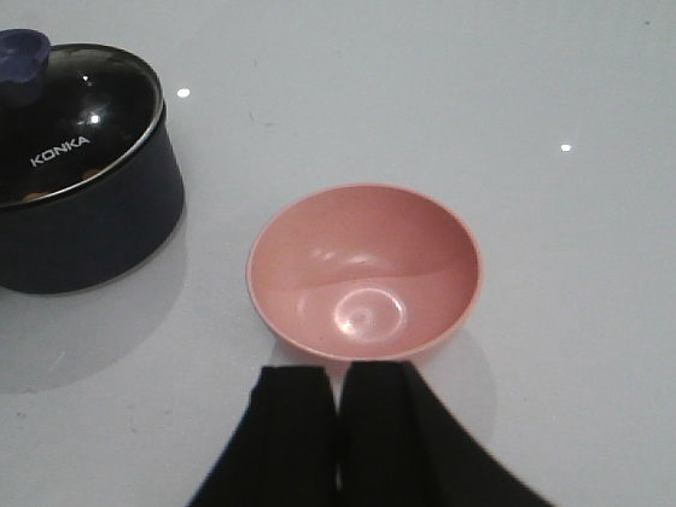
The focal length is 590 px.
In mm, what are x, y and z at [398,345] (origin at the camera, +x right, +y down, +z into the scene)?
(38, 58, 369)

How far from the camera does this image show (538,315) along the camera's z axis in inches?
15.16

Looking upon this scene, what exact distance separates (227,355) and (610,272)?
0.262 m

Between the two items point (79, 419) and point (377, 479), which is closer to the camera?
point (377, 479)

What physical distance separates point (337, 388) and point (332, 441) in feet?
0.768

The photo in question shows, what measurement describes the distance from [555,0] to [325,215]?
0.453 metres

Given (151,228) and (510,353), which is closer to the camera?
(510,353)

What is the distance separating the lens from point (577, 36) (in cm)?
61.7

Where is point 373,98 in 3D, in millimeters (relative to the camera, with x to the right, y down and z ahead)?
(34, -150, 569)

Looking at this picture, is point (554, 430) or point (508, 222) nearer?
point (554, 430)

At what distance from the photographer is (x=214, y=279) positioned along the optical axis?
1.406 ft

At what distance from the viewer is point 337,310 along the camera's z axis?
0.392 metres

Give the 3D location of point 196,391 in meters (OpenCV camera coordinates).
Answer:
(-0.088, 0.085, 0.366)

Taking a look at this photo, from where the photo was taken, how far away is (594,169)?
479 millimetres

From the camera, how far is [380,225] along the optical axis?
404mm

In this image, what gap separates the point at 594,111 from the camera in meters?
0.530

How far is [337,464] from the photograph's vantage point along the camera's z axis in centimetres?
9.0

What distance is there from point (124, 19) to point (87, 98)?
13.16 inches

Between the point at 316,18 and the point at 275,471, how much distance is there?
673mm

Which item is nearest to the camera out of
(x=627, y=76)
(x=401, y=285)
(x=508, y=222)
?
(x=401, y=285)

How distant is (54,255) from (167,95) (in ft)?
0.864

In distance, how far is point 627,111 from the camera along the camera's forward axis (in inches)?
20.75

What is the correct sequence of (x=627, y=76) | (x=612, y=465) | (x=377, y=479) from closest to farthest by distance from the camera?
(x=377, y=479)
(x=612, y=465)
(x=627, y=76)
